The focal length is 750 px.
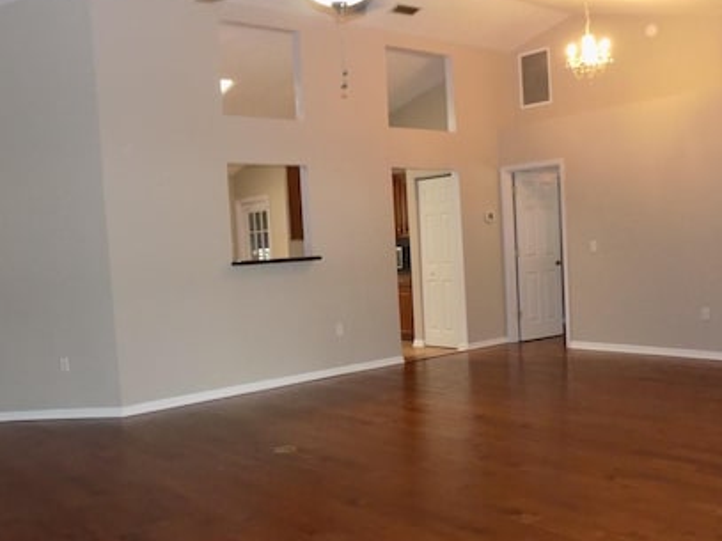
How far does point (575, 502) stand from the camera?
11.3 ft

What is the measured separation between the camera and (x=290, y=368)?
6.72m

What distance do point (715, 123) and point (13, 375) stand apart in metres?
6.36

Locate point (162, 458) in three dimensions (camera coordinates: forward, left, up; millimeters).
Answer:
(4534, 1214, -1149)

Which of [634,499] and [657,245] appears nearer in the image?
[634,499]

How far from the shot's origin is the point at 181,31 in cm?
604

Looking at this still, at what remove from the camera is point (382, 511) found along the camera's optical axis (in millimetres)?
3446

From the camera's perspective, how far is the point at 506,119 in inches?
334

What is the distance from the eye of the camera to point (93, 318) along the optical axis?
570 cm

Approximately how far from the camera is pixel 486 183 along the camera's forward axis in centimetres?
842

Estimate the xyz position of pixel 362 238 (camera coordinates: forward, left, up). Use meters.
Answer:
(7.25, -0.02, 0.31)

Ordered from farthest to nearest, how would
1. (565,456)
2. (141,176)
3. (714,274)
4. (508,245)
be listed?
(508,245) > (714,274) > (141,176) > (565,456)

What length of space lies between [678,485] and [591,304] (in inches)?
175

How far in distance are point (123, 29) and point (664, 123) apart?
493cm

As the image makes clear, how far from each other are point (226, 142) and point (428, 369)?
281 centimetres

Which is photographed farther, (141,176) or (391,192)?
(391,192)

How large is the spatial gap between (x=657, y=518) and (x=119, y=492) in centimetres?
266

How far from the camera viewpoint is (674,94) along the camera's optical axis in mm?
7072

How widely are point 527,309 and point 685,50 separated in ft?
10.6

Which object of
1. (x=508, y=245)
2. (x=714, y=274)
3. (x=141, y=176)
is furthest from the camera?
(x=508, y=245)

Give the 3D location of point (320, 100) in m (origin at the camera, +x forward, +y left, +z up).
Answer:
(6.95, 0.38, 1.57)

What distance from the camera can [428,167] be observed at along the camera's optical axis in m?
7.85
